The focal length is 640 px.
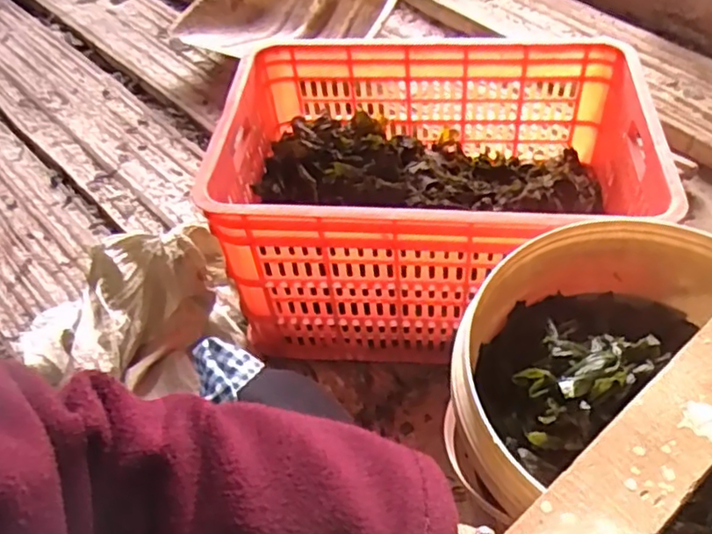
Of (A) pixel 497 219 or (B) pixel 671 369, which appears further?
(A) pixel 497 219

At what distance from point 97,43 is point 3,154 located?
1.381 feet

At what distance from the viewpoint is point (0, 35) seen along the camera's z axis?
173.8 cm

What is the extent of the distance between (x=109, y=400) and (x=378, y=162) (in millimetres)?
662

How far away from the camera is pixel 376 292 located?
817 mm

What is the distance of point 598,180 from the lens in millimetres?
978

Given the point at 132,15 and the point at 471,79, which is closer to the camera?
the point at 471,79

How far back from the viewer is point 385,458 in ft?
1.13

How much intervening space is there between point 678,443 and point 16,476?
0.38 metres

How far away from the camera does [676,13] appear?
143.4 centimetres

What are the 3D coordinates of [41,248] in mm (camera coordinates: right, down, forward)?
(-562, -34, 1190)

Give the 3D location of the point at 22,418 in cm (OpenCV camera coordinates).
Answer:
(-14.4, 6.6, 28.8)

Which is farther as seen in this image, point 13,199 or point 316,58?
point 13,199

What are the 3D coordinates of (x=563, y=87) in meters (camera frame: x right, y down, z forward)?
(0.309, -0.268, 0.944)

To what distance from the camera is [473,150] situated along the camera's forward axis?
107.0 centimetres

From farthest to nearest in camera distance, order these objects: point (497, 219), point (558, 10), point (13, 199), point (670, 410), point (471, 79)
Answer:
point (558, 10) > point (13, 199) > point (471, 79) > point (497, 219) > point (670, 410)

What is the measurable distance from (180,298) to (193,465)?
0.54m

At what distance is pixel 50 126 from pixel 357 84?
79.4cm

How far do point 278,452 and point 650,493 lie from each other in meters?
0.24

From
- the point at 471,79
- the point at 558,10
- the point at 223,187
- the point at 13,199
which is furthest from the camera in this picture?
the point at 558,10

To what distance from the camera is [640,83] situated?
2.706 feet

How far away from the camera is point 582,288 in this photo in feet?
2.24

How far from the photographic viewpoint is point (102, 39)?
1644 millimetres
